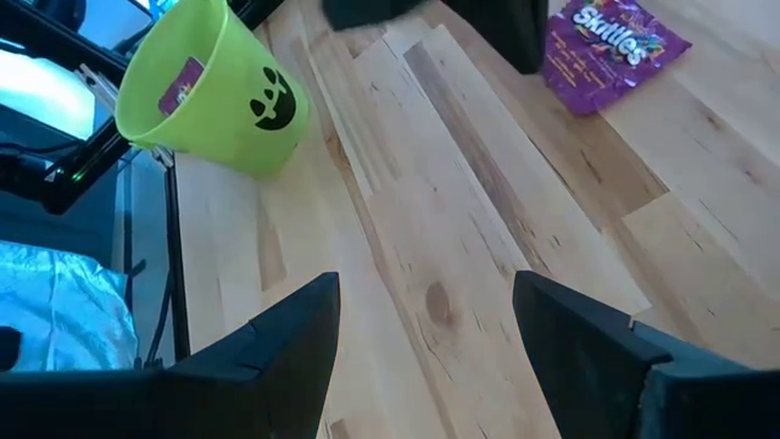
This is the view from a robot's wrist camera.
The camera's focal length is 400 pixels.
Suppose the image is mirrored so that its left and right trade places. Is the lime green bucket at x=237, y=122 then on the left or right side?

right

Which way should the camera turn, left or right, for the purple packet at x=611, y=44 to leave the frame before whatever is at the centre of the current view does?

left

